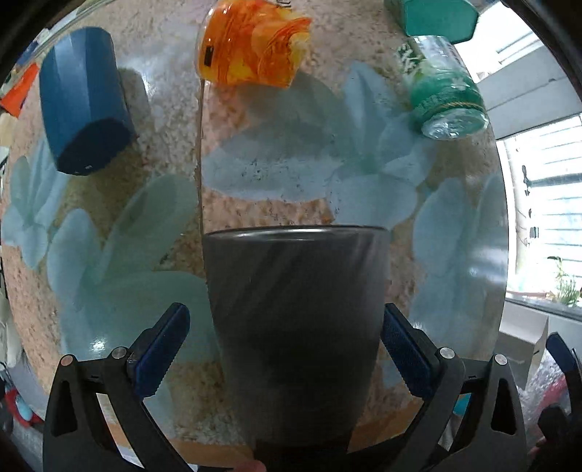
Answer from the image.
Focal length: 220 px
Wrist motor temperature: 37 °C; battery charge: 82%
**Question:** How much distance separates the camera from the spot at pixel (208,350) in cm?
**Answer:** 13.0 cm.

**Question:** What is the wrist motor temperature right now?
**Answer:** 37 °C

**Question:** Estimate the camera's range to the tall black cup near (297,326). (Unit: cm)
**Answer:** 6.4 cm.

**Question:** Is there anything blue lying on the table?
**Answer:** Yes, a blue cup.

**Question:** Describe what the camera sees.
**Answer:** A gripper's two black fingers are on either side of a tall dark cup above a speckled table with a pale flower pattern. Farther back on the table are blue, orange and green items, and part of a window is visible on the right.

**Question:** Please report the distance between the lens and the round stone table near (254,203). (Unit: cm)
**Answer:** 13.0 cm.

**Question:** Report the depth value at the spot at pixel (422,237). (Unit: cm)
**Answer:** 14.5 cm.

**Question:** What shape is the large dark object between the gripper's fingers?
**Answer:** It is a tapered cylinder, wider at the top and narrower toward the bottom.

